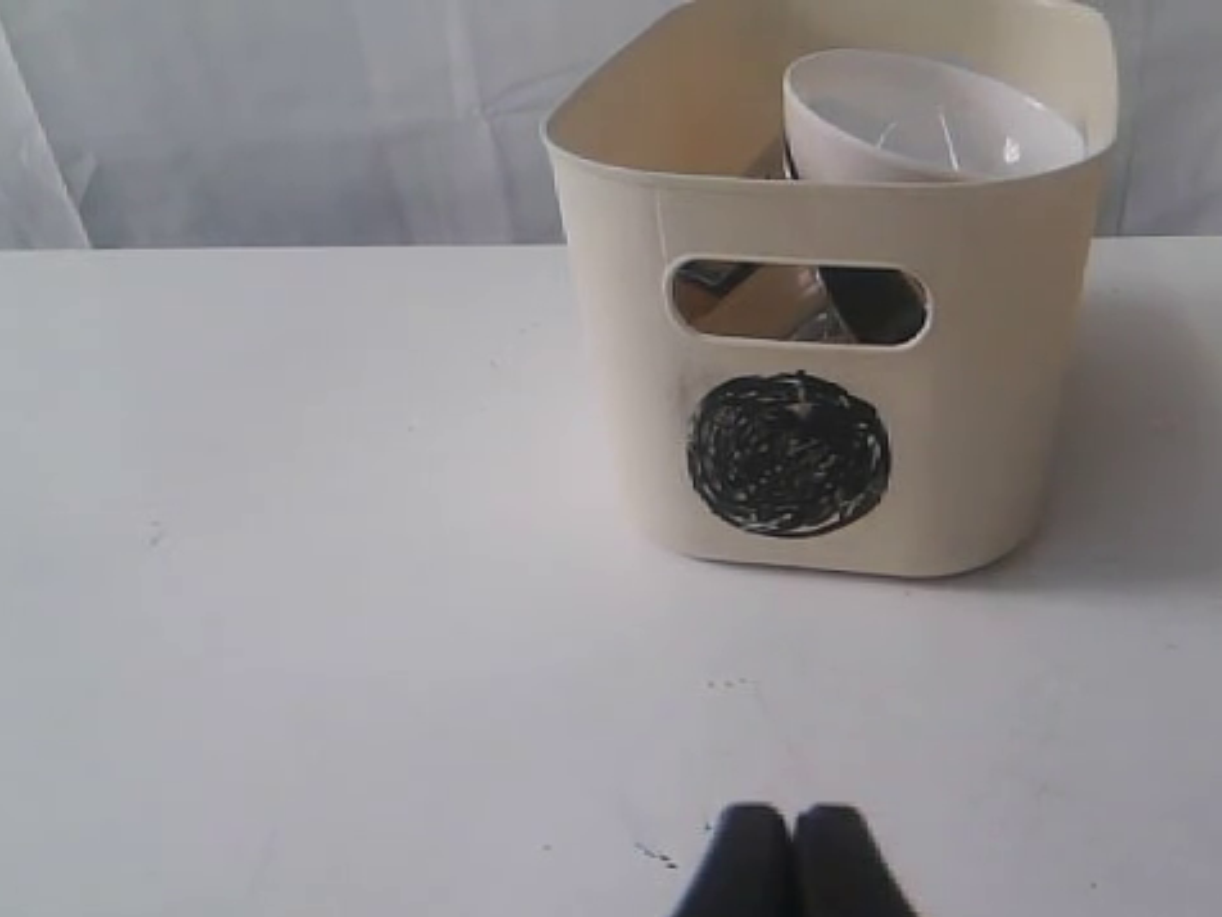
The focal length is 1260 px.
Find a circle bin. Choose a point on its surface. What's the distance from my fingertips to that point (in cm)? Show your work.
Where the fingertips would meet: pixel (790, 896), depth ≈ 12.0 cm
Circle bin: pixel (899, 455), depth ≈ 40.0 cm
Forward = object depth - fingertip depth = 40.0 - 12.0 = 28.0 cm
Right of the fingertips ≈ 3.8 cm
Down from the fingertips ≈ -6.5 cm
Total distance = √(forward² + right² + down²) = √(28.0² + 3.8² + (-6.5)²) = 29.0 cm
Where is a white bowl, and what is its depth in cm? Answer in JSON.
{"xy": [871, 116], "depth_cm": 47.9}
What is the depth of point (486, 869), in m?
0.334
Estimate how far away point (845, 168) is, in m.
0.426
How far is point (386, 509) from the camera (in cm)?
48.7
